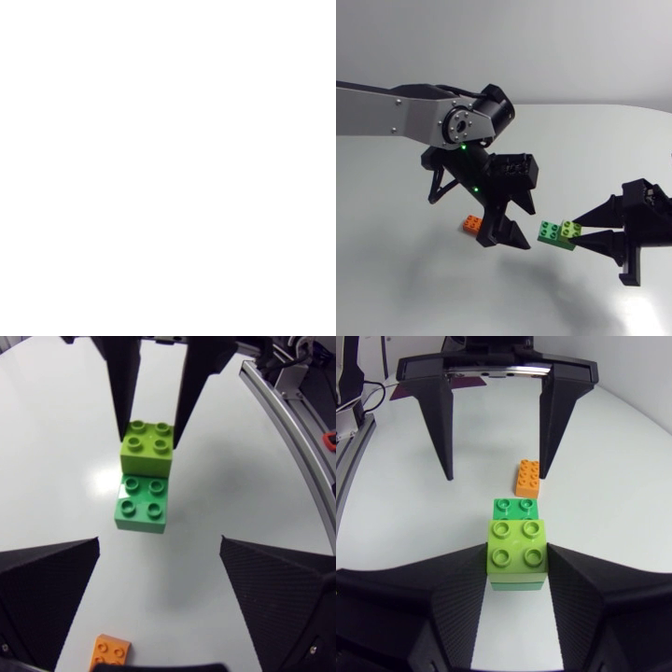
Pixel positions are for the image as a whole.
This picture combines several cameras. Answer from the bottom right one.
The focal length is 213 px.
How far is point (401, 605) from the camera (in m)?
0.036
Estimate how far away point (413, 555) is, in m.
0.219
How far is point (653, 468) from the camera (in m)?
0.398
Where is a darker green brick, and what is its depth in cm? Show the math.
Location: (513, 509)
Edge pixels: (494, 509), (537, 509)
Span in the image = 537 - 494 = 43 px
Real span ~ 3.0 cm
Depth = focal length * real span / span in the image = 213 * 3.0 / 43 = 14.9 cm
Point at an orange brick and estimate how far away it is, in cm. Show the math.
Location: (527, 479)
Edge pixels: (517, 477), (540, 480)
Span in the image = sqrt((540 - 517)**2 + (480 - 477)**2) = 23 px
Real span ~ 3.3 cm
Depth = focal length * real span / span in the image = 213 * 3.3 / 23 = 30.6 cm
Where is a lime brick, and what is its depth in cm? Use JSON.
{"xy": [518, 548], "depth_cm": 11.5}
